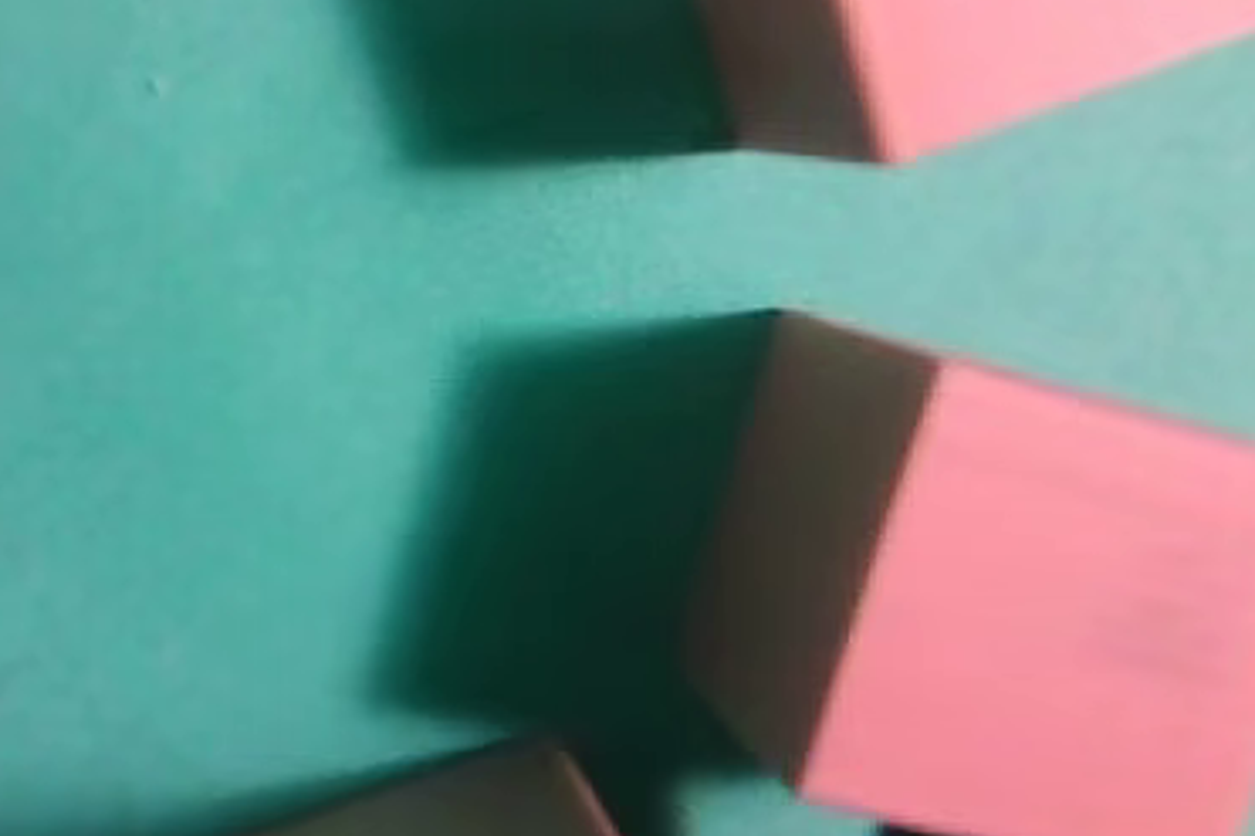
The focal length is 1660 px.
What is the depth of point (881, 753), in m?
0.107
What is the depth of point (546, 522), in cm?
13.1
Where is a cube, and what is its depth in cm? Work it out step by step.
Pixel: (1006, 614)
Edge pixels: (945, 835), (1073, 393)
Apparent size = sqrt((1073 - 945)**2 + (835 - 393)**2) = 460 px
Actual size ~ 3.0 cm
Depth = focal length * actual size / apparent size = 1660 * 3.0 / 460 = 10.8 cm
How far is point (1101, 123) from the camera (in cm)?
13.1
